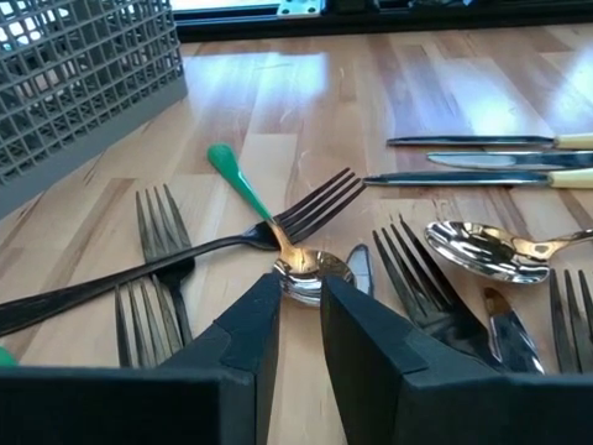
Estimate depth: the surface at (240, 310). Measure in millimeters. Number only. 80
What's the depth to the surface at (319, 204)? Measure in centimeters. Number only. 24.7
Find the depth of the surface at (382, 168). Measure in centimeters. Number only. 27.3
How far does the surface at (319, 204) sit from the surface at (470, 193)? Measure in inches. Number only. 3.6
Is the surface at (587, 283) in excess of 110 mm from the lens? yes
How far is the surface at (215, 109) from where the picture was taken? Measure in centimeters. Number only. 35.3
